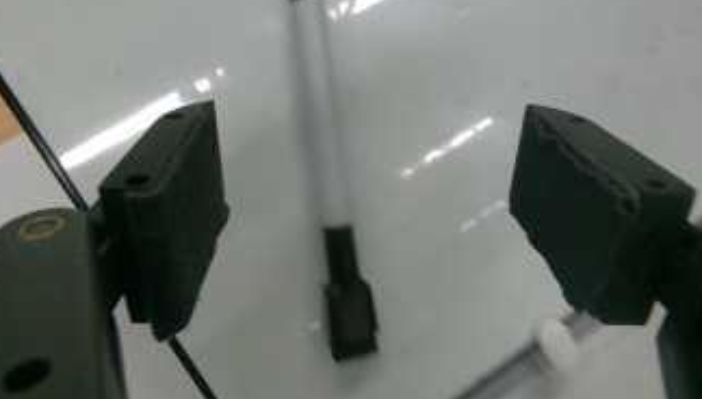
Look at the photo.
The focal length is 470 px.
**Question:** Tell me which of the marker at (328, 165) and the spot at pixel (536, 391) sits nearer to the lens.
**Answer:** The marker at (328, 165)

**Question:** In three-dimensional space, how far apart are the marker at (328, 165) and the spot at pixel (456, 33)?
**Answer:** 6.4 cm

**Question:** Can you tell how far the spot at pixel (664, 191) is from the camera?
**Answer:** 7.4 cm

**Question:** I wonder if the spot at pixel (92, 189) is further away from the camera than the spot at pixel (486, 185). Reply YES or NO.
**Answer:** NO

**Question:** What is the depth value of the spot at pixel (250, 209)?
**Answer:** 14.9 cm

**Question:** Find the distance between the spot at pixel (92, 189) and the spot at pixel (664, 191).
**Answer:** 14.0 cm

**Question:** does the spot at pixel (456, 33) exceed 7 cm in distance from the camera
Reply YES or NO.
**Answer:** YES

**Question:** depth of the spot at pixel (278, 194)
**Answer:** 15.1 cm

